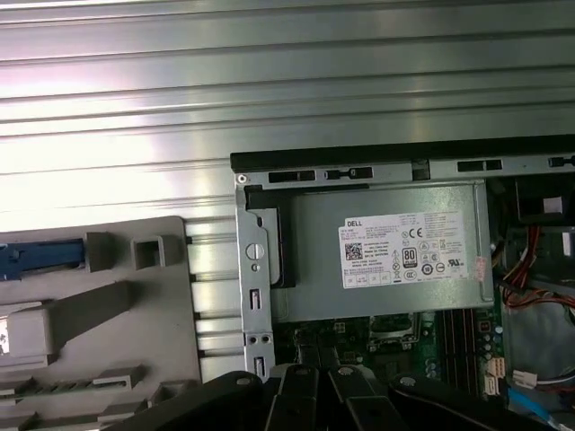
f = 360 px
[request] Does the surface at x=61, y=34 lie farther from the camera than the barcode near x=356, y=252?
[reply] yes
